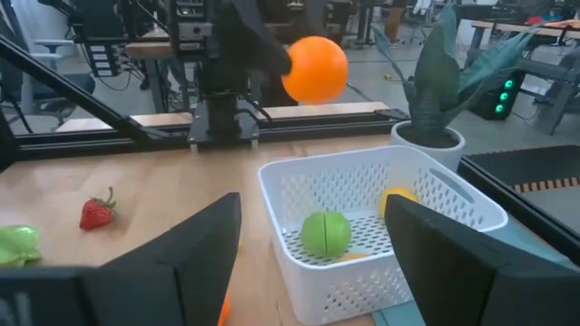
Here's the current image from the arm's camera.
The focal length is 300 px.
The TCP must translate sideways to align with the basket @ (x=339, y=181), by 4.9 cm to the right.
The fingertips would draw even with the basket after a forward move of 22.6 cm.
